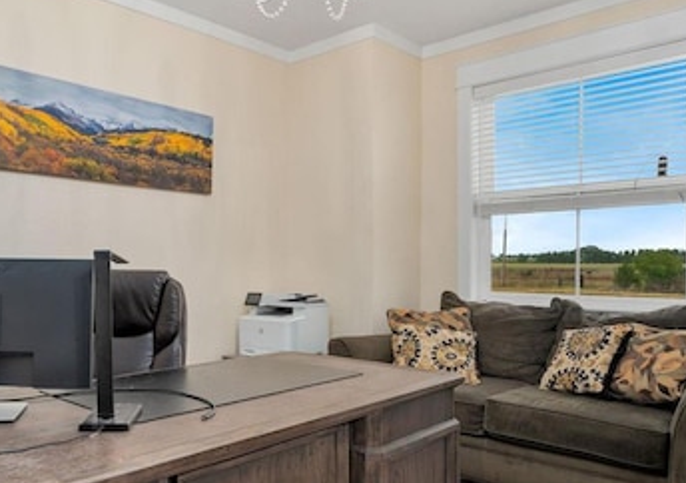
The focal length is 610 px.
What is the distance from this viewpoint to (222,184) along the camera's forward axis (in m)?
4.08

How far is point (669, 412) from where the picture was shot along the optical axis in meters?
2.83

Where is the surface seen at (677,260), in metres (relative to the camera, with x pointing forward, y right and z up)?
(3.73, 1.82, -0.13)

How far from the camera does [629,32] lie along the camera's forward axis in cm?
388

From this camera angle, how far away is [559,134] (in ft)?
13.6

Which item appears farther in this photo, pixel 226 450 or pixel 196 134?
pixel 196 134

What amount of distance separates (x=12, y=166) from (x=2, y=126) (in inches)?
7.8

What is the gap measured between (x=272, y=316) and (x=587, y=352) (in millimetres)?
1829

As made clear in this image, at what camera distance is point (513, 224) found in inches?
168

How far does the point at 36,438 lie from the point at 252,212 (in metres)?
3.21

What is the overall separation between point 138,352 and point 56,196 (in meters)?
1.16

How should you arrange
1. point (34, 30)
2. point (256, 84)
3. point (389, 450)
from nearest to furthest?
point (389, 450), point (34, 30), point (256, 84)

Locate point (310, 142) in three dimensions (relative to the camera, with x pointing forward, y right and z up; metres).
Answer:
(4.47, -0.27, 0.70)

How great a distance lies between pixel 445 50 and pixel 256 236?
73.0 inches

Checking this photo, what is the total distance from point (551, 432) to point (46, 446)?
2351 millimetres

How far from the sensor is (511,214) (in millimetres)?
4282

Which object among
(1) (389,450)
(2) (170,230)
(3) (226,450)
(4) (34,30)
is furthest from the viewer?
(2) (170,230)

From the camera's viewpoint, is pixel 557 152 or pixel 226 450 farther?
pixel 557 152

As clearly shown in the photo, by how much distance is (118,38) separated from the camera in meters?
3.46

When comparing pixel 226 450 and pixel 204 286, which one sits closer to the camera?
pixel 226 450

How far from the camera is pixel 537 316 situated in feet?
12.3

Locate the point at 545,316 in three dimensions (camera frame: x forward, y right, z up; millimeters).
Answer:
(3721, 1141, -450)

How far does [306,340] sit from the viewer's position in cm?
394
